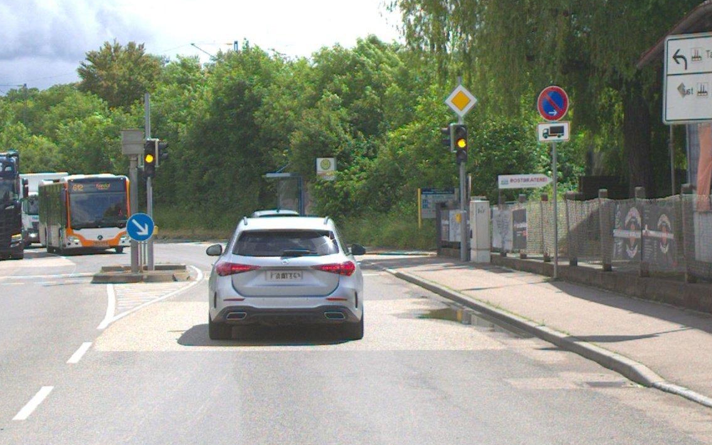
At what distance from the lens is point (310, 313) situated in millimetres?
23641

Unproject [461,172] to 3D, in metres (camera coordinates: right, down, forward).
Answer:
(3.75, -1.76, 76.63)

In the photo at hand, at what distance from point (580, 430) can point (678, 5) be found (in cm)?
3922

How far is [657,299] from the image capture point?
30.5 metres

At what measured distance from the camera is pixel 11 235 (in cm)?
7724

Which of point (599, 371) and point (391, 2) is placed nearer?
point (599, 371)

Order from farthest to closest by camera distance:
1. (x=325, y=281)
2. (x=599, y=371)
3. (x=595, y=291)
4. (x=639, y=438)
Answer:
(x=595, y=291), (x=325, y=281), (x=599, y=371), (x=639, y=438)

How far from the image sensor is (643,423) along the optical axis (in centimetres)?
1602

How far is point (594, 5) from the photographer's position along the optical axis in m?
53.5

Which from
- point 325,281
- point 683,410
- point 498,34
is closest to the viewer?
point 683,410

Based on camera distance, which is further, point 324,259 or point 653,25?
point 653,25

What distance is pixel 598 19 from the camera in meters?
53.6

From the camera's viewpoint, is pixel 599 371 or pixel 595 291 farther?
pixel 595 291

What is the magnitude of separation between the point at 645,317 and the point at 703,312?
86 cm

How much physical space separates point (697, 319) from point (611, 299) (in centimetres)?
539

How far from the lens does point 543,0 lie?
5283cm

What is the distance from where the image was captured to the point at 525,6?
52.8m

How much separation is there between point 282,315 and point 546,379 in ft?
14.5

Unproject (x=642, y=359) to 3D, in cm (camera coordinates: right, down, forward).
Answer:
(278, 132, 2082)

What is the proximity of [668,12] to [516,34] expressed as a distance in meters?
3.76

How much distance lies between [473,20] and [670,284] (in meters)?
25.3

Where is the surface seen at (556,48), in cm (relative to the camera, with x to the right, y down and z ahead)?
(560, -483, 6011)

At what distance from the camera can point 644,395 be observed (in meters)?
18.5
